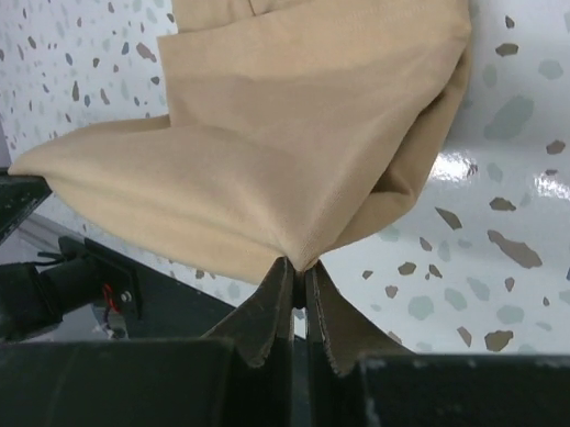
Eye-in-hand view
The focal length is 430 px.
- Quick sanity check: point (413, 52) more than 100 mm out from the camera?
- Yes.
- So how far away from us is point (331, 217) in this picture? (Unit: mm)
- 156 mm from the camera.
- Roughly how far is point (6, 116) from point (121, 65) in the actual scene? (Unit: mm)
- My estimate is 362 mm.
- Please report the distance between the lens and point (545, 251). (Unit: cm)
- I'd say 22.1 cm.
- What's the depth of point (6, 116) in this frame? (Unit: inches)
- 26.5 in, roughly.
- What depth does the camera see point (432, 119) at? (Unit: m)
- 0.232 m from the camera.
